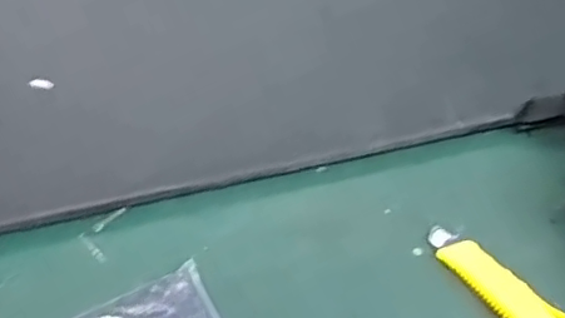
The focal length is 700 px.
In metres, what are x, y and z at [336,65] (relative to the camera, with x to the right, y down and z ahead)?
(0.052, -0.093, 0.719)

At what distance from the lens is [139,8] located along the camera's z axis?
76.9 cm

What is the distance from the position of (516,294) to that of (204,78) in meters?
0.362

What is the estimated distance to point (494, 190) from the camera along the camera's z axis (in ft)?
2.352

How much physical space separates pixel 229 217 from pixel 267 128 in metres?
0.099

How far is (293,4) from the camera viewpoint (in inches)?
29.08

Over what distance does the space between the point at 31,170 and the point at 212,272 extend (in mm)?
199

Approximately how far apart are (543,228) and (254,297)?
0.296 meters

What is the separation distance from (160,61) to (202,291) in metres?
0.251

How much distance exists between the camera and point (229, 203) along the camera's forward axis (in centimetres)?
67.6

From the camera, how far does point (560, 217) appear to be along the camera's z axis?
0.713 metres

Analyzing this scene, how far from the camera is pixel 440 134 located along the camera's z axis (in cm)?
74.8

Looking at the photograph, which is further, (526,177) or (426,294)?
(526,177)

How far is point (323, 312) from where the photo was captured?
2.093ft

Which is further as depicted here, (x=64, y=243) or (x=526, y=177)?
(x=526, y=177)

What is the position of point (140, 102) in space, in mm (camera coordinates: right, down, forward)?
(-144, -57, 704)

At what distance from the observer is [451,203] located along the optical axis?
27.67 inches

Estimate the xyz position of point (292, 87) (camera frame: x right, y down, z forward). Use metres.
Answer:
(0.009, -0.071, 0.707)

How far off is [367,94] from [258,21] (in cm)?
13.6

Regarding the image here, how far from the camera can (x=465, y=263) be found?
25.87 inches

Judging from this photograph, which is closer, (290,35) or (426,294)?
(426,294)
